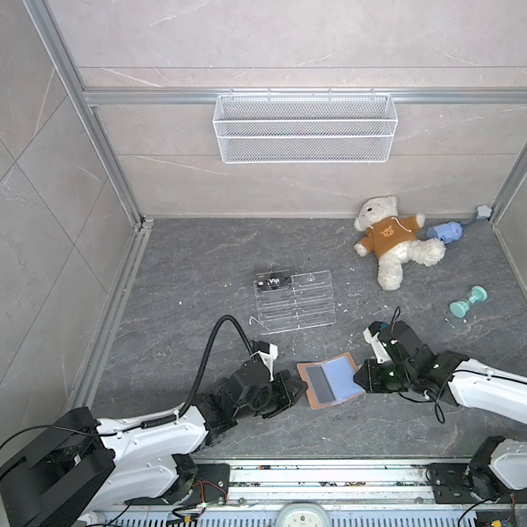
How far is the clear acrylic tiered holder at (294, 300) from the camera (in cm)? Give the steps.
Real size: about 15.1 cm
Endpoints: (292, 271), (296, 328)
Apparent size = sqrt((296 - 292)^2 + (328 - 271)^2) = 57 px
Focal length: about 370 px
Depth = focal length * real size / apparent size = 370 * 15.1 / 57 = 98.0 cm
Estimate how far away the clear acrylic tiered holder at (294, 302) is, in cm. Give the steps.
Real size: about 20.5 cm
Endpoints: (256, 305), (333, 298)
Apparent size = sqrt((333 - 256)^2 + (305 - 298)^2) = 77 px
Depth = focal length * real size / apparent size = 370 * 20.5 / 77 = 98.5 cm
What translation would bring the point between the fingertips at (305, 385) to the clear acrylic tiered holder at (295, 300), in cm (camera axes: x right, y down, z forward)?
-2.4, -16.9, 14.0
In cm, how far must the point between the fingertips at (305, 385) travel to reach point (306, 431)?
9.9
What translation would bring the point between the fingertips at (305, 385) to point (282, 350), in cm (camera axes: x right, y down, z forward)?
-5.6, -4.7, 10.9
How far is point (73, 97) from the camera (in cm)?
91.0
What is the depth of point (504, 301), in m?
1.035
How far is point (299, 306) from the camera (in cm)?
97.2
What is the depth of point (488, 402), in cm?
56.1
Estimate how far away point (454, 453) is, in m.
0.795
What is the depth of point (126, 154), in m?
1.088
